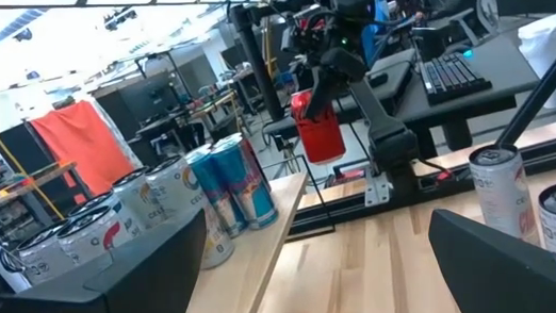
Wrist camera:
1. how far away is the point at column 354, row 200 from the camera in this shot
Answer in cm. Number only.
74.9
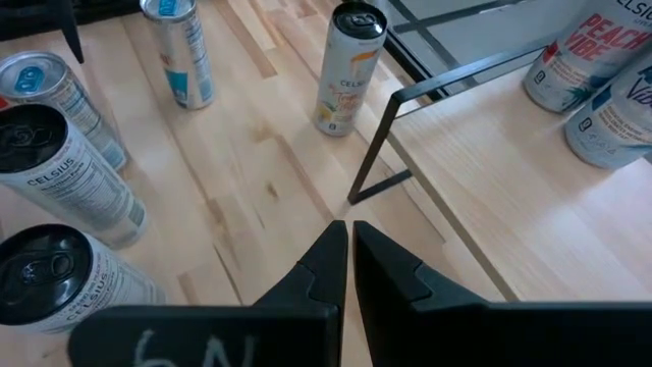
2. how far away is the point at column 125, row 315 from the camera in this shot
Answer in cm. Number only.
3.3
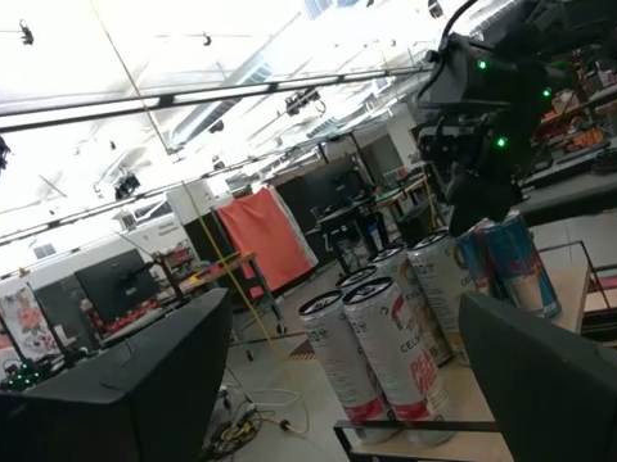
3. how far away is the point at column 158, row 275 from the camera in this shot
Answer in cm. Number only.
356.8
